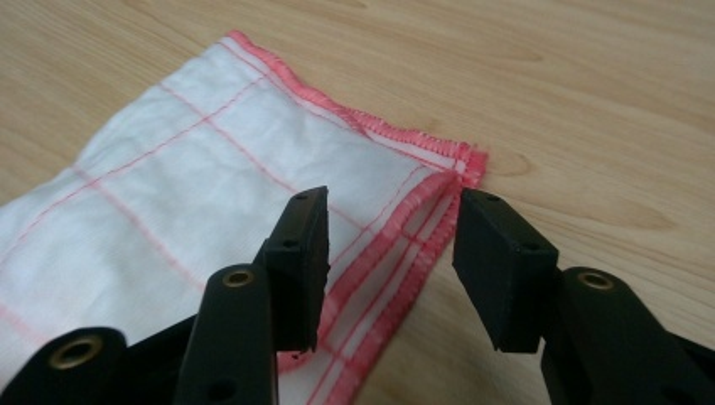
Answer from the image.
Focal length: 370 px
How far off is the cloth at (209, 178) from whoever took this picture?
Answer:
The cloth at (209, 178) sits about 15.2 cm away.
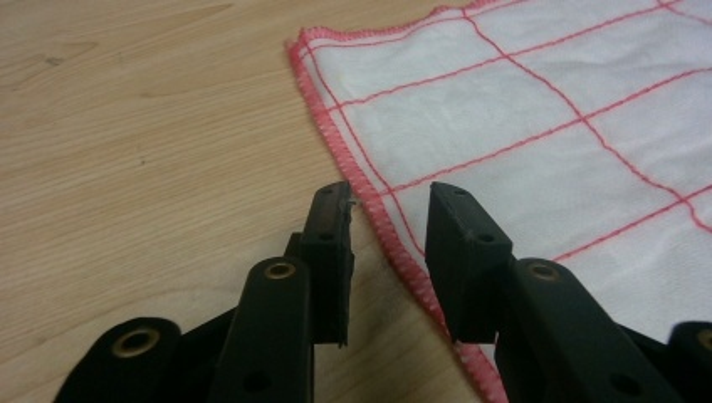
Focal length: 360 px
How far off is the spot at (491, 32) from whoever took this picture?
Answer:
The spot at (491, 32) sits about 18.1 cm away.
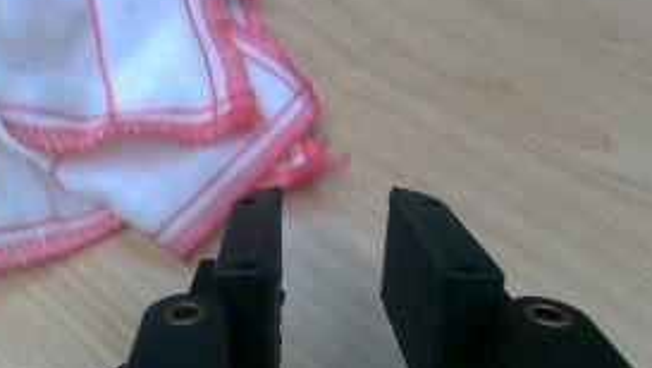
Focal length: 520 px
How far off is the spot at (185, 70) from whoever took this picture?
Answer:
The spot at (185, 70) sits about 16.0 cm away.
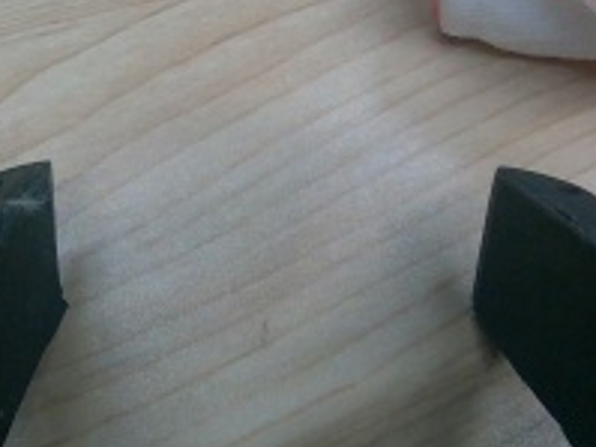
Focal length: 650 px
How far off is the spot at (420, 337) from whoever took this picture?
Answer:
The spot at (420, 337) sits about 10.6 cm away.
